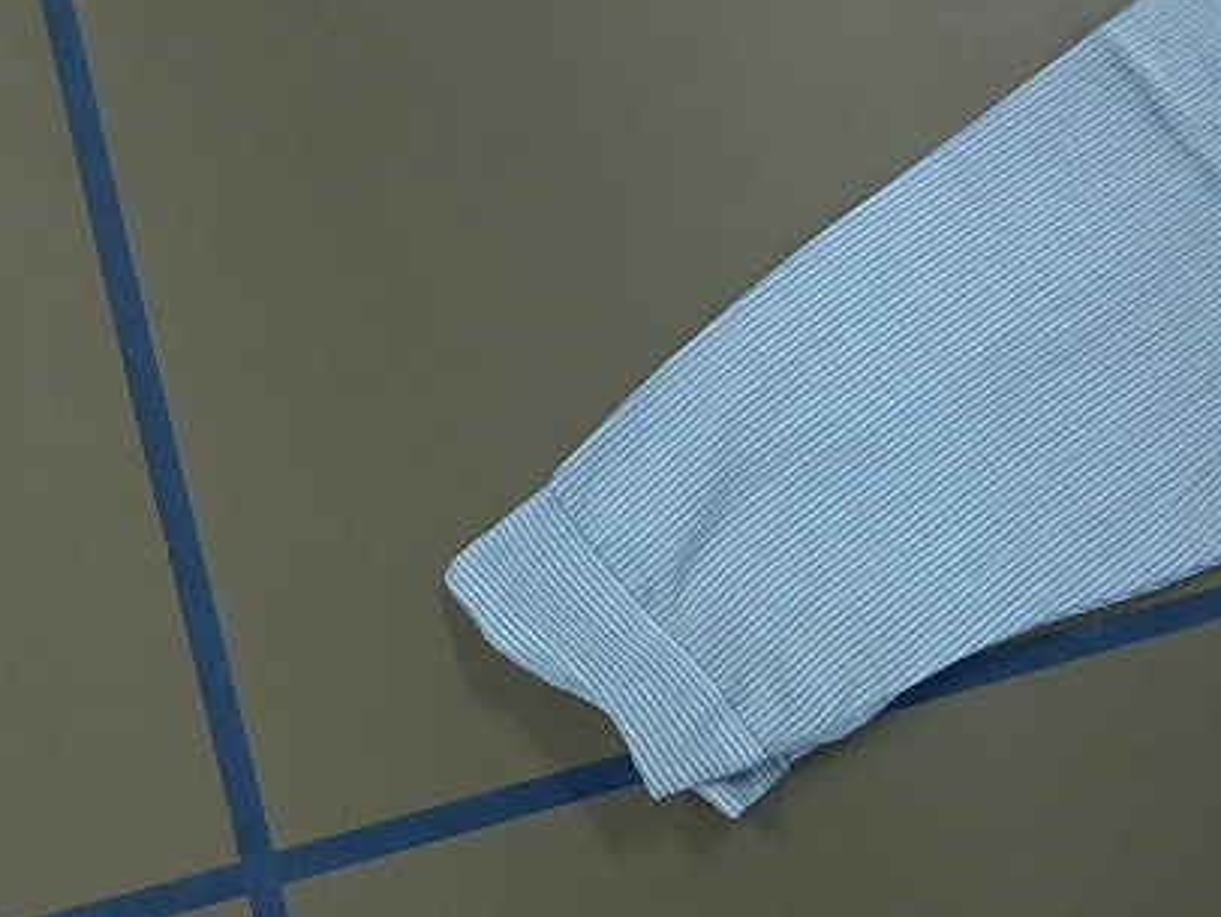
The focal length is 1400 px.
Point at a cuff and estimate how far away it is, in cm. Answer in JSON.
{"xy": [530, 581], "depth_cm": 43.1}
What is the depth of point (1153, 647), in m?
0.443
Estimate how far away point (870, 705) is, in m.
0.427
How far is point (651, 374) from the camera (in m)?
0.447
